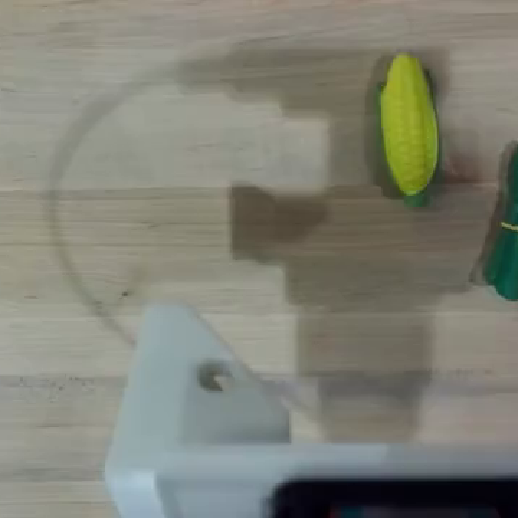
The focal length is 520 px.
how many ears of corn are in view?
There is one ear of corn.
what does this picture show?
A wrist-camera view looking down at a wood-grain surface with a yellow corn, a partly visible dark green item at the right, and a white part of the hardware at the bottom.
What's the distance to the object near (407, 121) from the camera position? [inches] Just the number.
13.0
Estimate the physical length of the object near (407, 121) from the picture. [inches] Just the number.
3.9
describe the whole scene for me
A yellow toy-like ear of corn with green husk lies on a light wood-grain surface, with a dark green object with a yellow band partly cut off at the right edge. A white bracket-like part with a hole and a black piece fill the bottom of the frame, probably part of the gripper. A shadow with a thin curved line falls across the wood.
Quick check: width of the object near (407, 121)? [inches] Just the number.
1.4
